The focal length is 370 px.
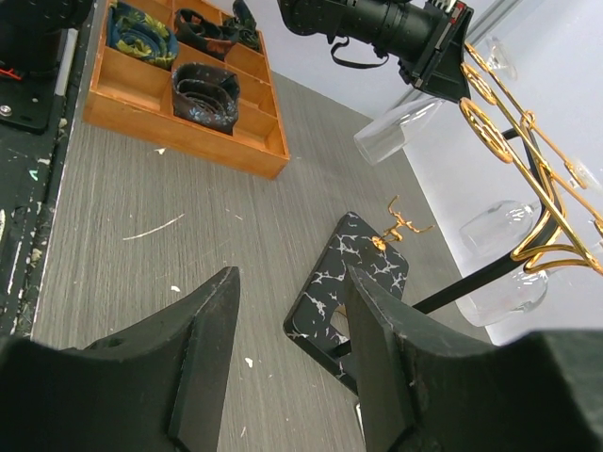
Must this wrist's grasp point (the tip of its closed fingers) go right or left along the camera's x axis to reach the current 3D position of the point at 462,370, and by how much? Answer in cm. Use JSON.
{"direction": "right", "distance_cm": 2.3}

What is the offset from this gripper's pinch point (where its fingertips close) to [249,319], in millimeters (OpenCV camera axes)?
(-50, 80, 257)

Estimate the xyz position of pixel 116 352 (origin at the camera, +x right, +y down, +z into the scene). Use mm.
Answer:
(-31, 21, 63)

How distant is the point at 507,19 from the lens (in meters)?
0.780

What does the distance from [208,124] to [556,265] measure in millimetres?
390

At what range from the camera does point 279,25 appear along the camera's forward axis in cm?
72.5

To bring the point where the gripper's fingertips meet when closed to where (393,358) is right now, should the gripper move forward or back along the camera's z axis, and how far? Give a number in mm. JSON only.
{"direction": "back", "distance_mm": 73}

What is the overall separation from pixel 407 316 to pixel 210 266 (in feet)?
1.136

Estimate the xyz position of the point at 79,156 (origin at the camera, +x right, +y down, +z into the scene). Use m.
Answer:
(-0.233, -0.079, 0.394)

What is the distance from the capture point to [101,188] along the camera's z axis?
38.8 centimetres

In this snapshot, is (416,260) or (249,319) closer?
(249,319)

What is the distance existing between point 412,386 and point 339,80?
88.9cm

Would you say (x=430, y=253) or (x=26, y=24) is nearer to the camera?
(x=26, y=24)

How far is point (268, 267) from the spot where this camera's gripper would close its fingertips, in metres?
0.317

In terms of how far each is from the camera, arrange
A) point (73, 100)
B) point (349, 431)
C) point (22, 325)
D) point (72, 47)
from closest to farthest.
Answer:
1. point (22, 325)
2. point (349, 431)
3. point (73, 100)
4. point (72, 47)

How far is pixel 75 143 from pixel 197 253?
0.178 m

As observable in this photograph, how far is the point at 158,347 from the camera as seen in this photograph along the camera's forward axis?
0.068 metres

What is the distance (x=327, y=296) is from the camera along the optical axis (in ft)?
1.529

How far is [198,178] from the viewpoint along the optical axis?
0.477 meters

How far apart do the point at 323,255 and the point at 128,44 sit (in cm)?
38.6

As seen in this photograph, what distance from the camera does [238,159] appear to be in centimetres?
51.3

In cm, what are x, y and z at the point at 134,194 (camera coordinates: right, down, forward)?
(-17.9, -4.0, 40.8)

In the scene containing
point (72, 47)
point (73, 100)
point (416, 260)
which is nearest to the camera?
point (73, 100)

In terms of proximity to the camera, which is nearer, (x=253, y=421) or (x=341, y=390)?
(x=253, y=421)

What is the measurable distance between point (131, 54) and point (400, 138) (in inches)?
14.51

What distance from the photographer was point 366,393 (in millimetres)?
103

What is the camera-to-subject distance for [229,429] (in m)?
0.331
